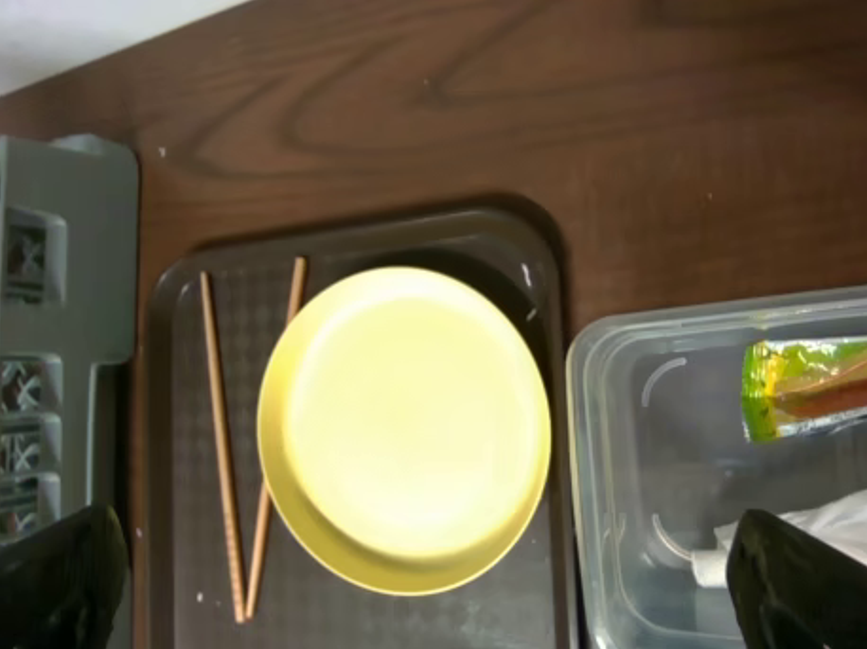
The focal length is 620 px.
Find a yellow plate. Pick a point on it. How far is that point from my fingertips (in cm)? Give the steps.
Where the fingertips would meet: pixel (417, 561), depth ≈ 9.5 cm
Yellow plate: pixel (406, 411), depth ≈ 37.1 cm
Forward = object depth - fingertip depth = 37.1 - 9.5 = 27.6 cm
Right of the fingertips ≈ -0.7 cm
Down from the fingertips ≈ 1.1 cm
Distance = √(forward² + right² + down²) = √(27.6² + (-0.7)² + 1.1²) = 27.6 cm
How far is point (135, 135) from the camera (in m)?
0.488
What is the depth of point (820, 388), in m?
0.268
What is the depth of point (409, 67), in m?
0.389
